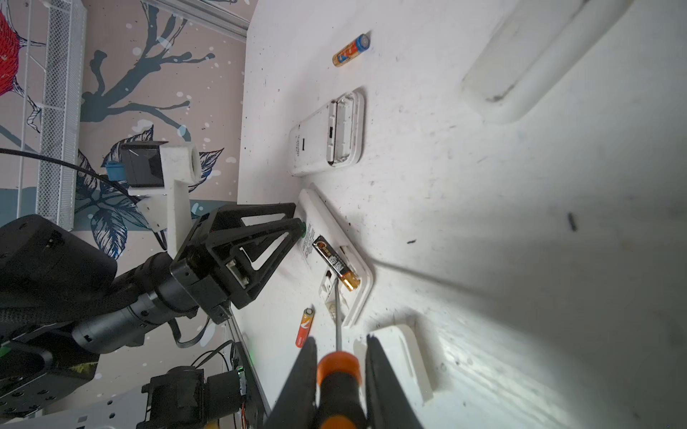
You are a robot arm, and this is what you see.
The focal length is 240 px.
### Say the depth of the surface at column 139, row 282. Give it in mm.
209 mm

### How far off is the surface at column 339, row 48 from whoever took this picture, in mm?
228 mm

### So how far away from us is the surface at column 351, row 67 in this picture, in mm?
208 mm

### Between the surface at column 152, row 189 and the surface at column 310, row 382, what's closest to the camera?
the surface at column 310, row 382

